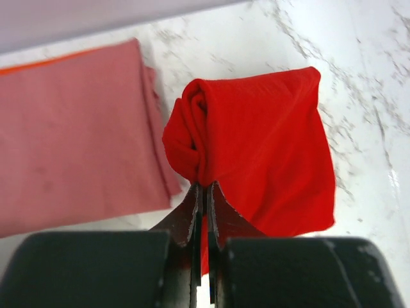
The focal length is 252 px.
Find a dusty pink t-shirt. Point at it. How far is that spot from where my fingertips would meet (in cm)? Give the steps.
Where the fingertips would meet: pixel (205, 186), depth ≈ 14.9 cm
Dusty pink t-shirt: pixel (71, 128), depth ≈ 30.5 cm
Forward = object depth - fingertip depth = 30.5 - 14.9 = 15.6 cm
Right of the fingertips ≈ -16.6 cm
Down from the fingertips ≈ -5.1 cm
Total distance = sqrt(forward^2 + right^2 + down^2) = sqrt(15.6^2 + (-16.6)^2 + (-5.1)^2) = 23.3 cm
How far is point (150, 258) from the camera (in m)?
0.03
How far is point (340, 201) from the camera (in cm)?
33.3
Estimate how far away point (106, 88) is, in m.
0.31
